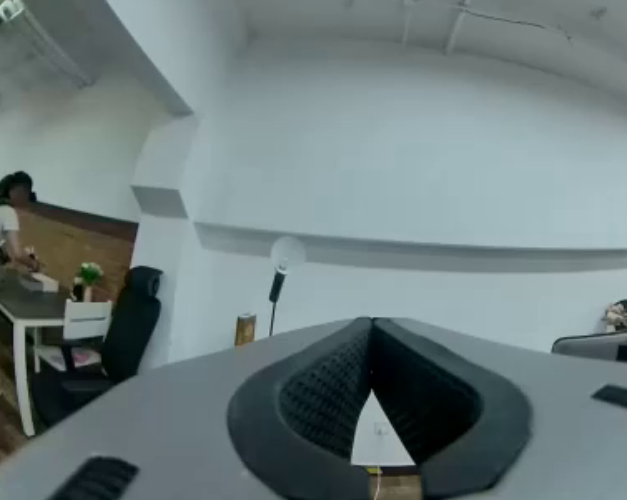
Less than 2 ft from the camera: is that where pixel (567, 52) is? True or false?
false
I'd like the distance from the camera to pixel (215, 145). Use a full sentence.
Pixel (215, 145) has a depth from the camera of 5.1 ft.
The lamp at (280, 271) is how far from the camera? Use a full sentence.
By my estimate, the lamp at (280, 271) is 3.5 ft from the camera.
